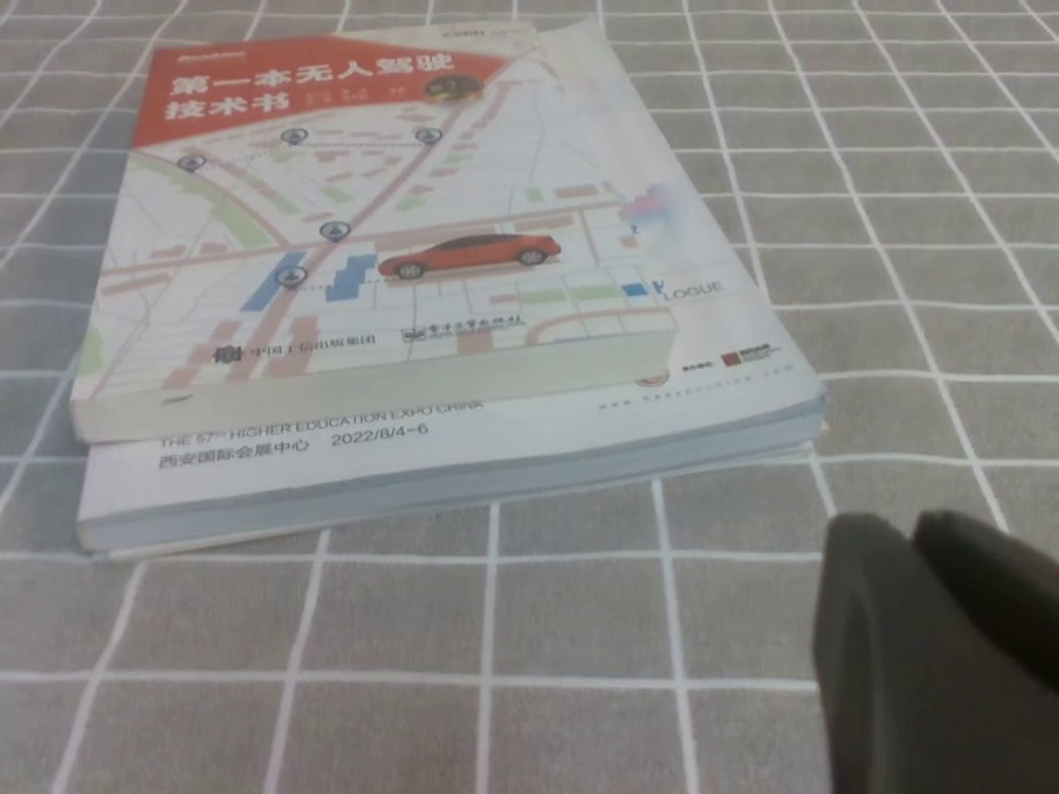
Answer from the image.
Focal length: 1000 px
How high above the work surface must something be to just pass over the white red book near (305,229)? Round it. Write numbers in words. four centimetres
